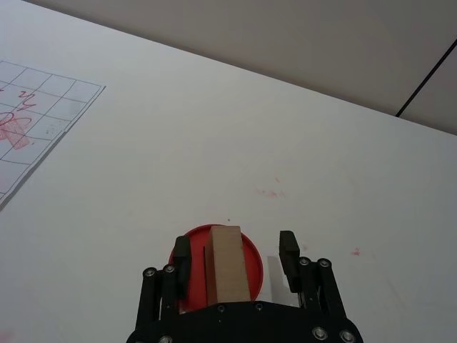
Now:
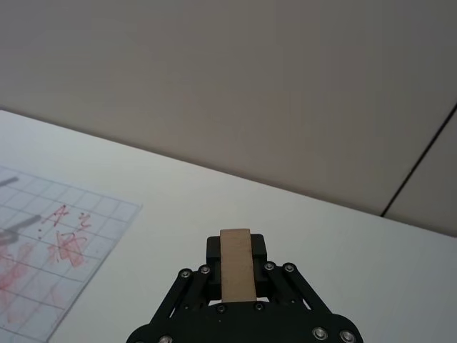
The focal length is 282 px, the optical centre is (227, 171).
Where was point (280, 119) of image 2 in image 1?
out of view
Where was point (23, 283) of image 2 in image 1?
out of view
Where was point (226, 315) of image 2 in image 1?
on the gripper
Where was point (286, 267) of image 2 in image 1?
on the gripper
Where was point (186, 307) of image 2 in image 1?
on the gripper
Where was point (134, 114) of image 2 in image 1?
out of view
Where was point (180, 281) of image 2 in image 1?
on the gripper
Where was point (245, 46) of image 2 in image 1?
out of view
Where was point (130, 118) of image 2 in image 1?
out of view
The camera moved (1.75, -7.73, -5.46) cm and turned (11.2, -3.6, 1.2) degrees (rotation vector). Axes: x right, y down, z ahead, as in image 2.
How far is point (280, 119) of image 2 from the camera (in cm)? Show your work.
Match in image 1: out of view, so can't triangulate
Estimated depth ≈ 36.3 cm
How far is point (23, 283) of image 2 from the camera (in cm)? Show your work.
Match in image 1: out of view, so can't triangulate
Estimated depth ≈ 29.7 cm
